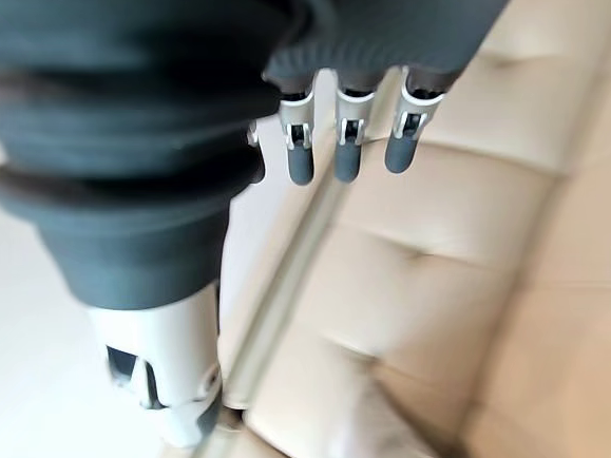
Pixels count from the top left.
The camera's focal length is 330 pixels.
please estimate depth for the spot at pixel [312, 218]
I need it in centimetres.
69.8 cm
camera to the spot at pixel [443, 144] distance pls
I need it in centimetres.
62.1 cm
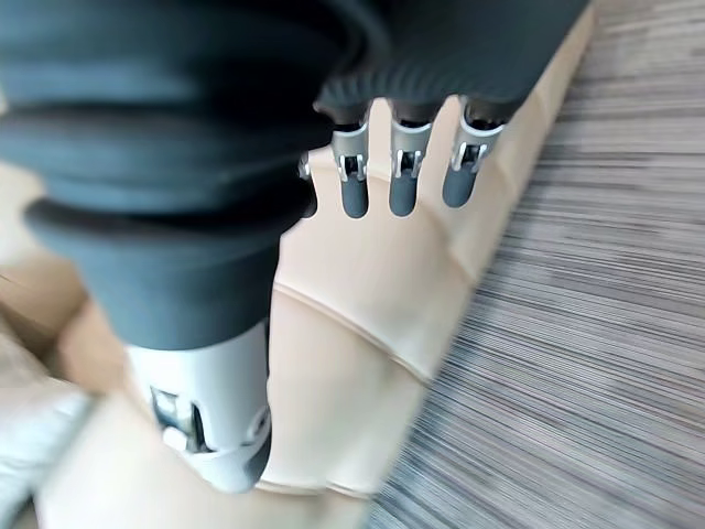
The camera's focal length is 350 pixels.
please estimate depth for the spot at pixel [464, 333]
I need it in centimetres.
64.3 cm
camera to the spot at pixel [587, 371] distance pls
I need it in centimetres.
53.0 cm
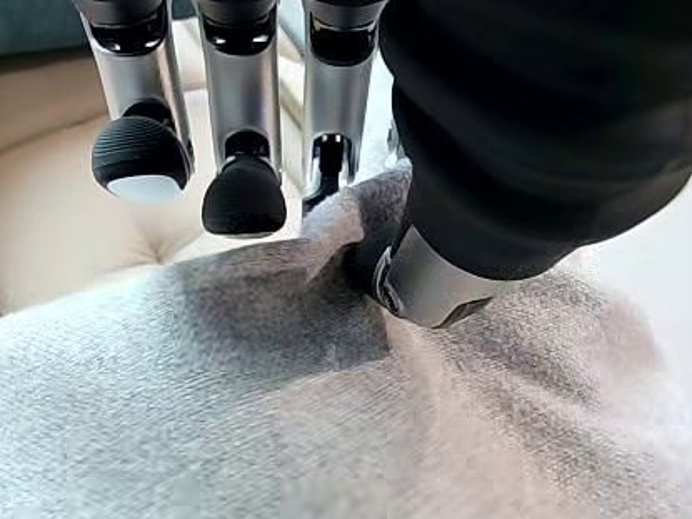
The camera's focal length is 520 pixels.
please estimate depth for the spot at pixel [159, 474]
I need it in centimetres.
9.6 cm
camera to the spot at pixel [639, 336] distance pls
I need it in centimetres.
13.5 cm
